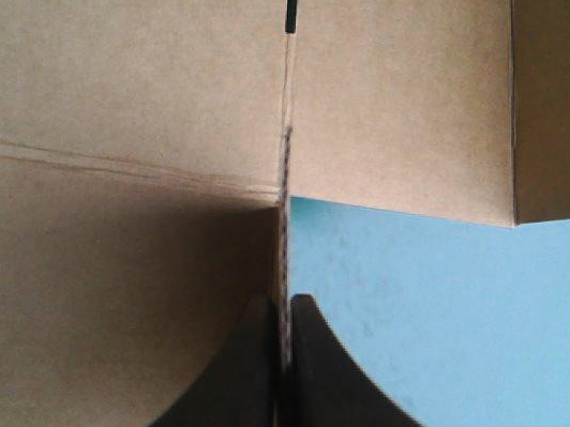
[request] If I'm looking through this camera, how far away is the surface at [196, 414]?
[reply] The camera is 2.9 inches from the surface at [196, 414].
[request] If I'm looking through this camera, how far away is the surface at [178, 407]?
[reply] The camera is 3.0 inches from the surface at [178, 407].
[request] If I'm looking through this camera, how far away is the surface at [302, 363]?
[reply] The camera is 3.6 inches from the surface at [302, 363].
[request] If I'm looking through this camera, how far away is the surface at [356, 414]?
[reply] The camera is 2.9 inches from the surface at [356, 414].
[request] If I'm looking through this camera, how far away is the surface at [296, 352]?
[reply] The camera is 3.7 inches from the surface at [296, 352].
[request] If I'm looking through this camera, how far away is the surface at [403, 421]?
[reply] The camera is 2.9 inches from the surface at [403, 421].
